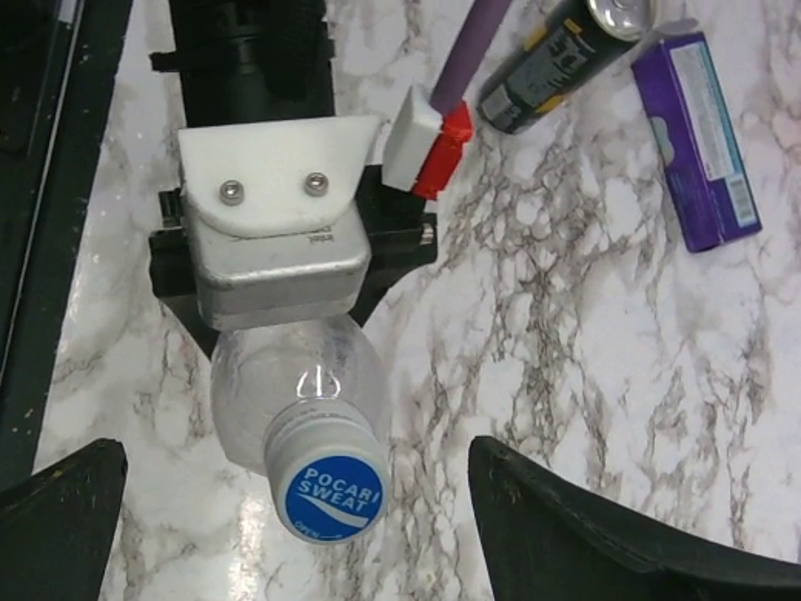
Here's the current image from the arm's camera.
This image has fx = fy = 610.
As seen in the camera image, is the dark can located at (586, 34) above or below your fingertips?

Above.

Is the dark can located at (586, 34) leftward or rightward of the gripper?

Right.

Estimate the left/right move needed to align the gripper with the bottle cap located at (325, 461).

0.8 centimetres right.

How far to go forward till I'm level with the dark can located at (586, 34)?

34.6 centimetres.

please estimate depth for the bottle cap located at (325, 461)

14.4 centimetres.

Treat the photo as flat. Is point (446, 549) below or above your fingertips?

Below.

